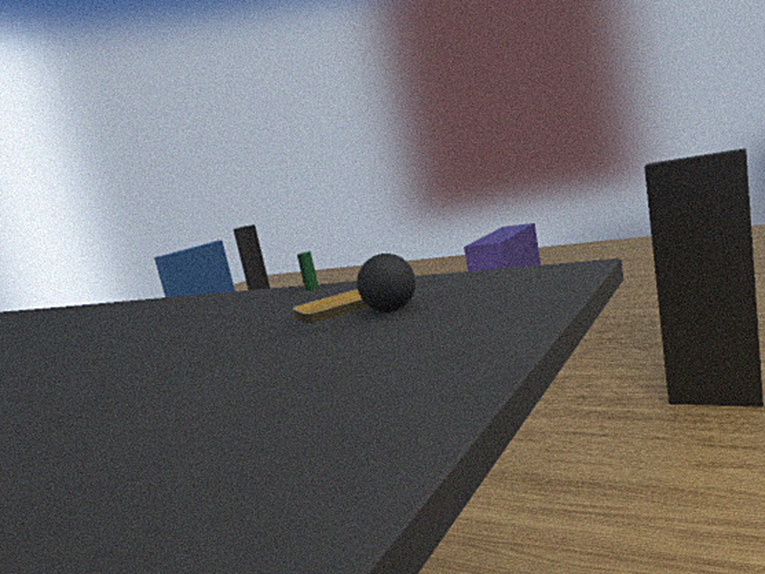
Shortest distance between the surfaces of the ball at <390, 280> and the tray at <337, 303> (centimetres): 2
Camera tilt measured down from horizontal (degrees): 11
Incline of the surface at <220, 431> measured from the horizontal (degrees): 0
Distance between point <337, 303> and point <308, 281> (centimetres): 16
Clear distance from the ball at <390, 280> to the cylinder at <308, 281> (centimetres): 24
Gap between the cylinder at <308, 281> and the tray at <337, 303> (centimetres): 15
